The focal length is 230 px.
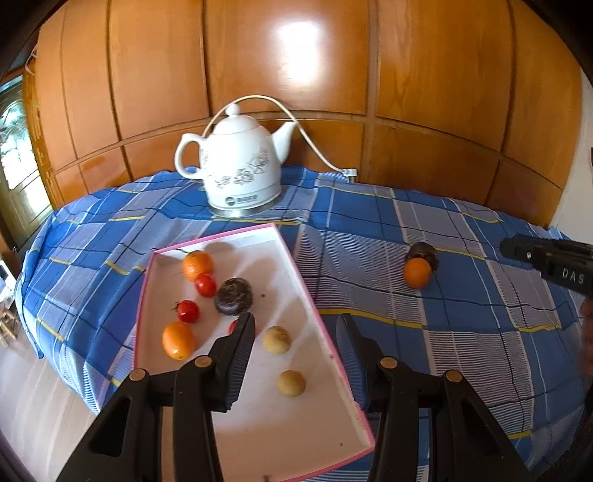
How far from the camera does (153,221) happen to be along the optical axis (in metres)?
0.38

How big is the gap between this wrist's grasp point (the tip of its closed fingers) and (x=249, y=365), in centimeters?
10.3

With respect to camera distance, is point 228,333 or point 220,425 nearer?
point 220,425

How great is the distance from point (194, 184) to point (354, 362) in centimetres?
53.9

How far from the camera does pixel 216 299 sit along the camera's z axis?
232mm

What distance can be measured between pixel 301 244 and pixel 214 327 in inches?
6.48

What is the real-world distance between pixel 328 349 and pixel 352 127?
0.47 metres

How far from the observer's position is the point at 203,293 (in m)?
0.25

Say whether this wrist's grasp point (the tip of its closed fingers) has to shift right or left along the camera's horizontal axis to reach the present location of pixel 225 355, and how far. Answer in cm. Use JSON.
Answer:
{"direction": "left", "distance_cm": 2.7}

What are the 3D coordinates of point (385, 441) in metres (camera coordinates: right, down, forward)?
(0.023, 0.047, 0.041)

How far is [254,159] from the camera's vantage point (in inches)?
13.47

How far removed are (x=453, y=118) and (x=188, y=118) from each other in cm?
66.2

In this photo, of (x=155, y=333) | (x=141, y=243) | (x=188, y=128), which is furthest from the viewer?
(x=188, y=128)

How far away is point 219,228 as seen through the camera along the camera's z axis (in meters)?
0.37

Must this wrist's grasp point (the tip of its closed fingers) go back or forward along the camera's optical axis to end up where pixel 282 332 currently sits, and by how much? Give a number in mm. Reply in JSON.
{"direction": "forward", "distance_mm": 68}

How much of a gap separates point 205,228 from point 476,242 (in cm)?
51.5

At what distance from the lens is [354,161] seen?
0.50 meters

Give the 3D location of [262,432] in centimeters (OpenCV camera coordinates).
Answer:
(-2.6, 14.6, 14.8)

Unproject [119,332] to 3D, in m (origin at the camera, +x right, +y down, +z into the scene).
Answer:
(-0.214, 0.090, 0.207)

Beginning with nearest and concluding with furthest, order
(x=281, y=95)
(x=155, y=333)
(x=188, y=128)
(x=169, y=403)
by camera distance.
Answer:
(x=169, y=403), (x=155, y=333), (x=281, y=95), (x=188, y=128)

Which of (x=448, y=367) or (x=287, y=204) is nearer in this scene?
(x=448, y=367)

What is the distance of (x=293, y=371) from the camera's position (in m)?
0.18

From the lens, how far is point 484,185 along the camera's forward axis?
17.13 inches

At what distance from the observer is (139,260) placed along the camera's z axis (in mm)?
302

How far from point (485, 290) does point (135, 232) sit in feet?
1.99

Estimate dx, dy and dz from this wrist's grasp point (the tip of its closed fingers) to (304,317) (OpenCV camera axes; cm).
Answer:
(1.1, 2.7, 10.4)

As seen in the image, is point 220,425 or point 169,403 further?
point 220,425
